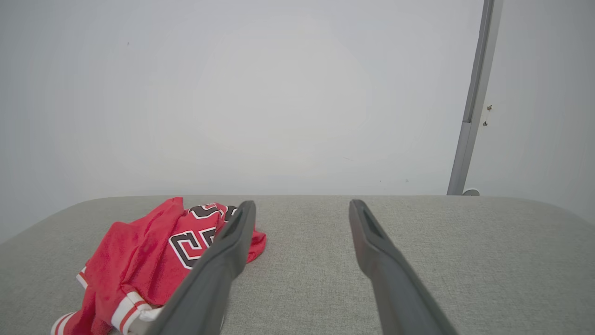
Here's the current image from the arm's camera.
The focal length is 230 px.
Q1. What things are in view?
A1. Red jersey, two gripper fingers, grey surface, white backdrop, metal post

Q2. Which of these is closer to the viewer: the point at 90,102 or the point at 487,309?
A2. The point at 487,309, it seems.

Q3. how far the point at 136,293 from the garment seen at 153,261
In metres, please. No need to be exact.
A3. Looks like 0.03 meters.

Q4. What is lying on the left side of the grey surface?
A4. A crumpled red jersey

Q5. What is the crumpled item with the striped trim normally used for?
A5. Wearing as clothing

Q6. Estimate how far from the lens the garment seen at 153,261 is. In metres, please. No need to be exact.
A6. Roughly 0.22 meters.

